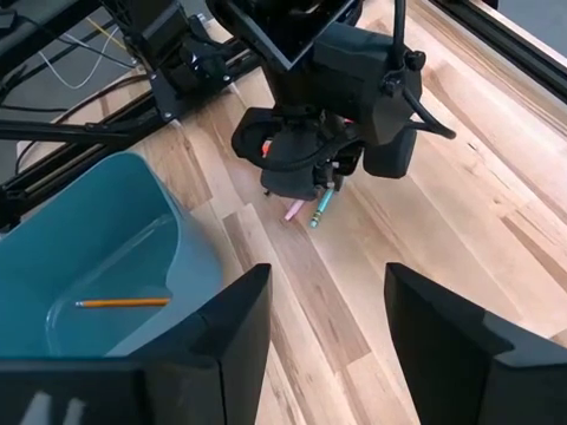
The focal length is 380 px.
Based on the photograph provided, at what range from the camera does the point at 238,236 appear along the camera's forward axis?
1.588 ft

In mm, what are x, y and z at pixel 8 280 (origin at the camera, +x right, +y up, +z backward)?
(-333, -83, -473)

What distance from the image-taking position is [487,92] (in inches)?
17.84

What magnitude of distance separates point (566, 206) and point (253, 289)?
40.4cm

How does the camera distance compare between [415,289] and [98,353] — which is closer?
[415,289]

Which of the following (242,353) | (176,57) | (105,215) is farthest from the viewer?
(176,57)

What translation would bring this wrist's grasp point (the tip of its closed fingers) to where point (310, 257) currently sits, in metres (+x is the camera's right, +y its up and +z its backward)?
(0.017, -0.033, -0.329)

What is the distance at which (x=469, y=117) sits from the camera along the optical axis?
0.447 metres

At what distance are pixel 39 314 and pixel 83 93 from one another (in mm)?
2131

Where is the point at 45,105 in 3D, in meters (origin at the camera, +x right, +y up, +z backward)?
(-1.471, 0.662, -2.406)

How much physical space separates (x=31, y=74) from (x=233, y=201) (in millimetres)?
2793

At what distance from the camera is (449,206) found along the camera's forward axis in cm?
40.9

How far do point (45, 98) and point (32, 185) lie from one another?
2.172 metres

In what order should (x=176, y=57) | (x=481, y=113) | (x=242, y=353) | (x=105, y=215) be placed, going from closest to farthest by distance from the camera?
(x=242, y=353)
(x=481, y=113)
(x=105, y=215)
(x=176, y=57)

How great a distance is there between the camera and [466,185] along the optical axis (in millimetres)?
412

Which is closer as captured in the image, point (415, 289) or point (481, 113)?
point (415, 289)

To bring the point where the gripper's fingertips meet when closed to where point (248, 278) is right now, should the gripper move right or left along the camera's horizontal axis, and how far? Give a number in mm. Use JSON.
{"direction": "left", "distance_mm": 23}

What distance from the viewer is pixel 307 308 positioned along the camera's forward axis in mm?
413

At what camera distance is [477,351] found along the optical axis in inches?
2.38

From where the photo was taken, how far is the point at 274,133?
364 millimetres

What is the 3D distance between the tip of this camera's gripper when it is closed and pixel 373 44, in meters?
0.195

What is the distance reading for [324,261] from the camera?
430mm

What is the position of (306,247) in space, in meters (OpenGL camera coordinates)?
(0.027, -0.040, -0.445)

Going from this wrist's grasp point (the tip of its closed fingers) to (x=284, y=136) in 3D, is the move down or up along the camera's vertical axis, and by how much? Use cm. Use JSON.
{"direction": "up", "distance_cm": 8.6}

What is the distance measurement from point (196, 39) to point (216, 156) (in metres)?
0.192

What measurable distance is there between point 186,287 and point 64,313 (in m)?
0.244

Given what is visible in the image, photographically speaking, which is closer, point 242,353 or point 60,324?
point 242,353
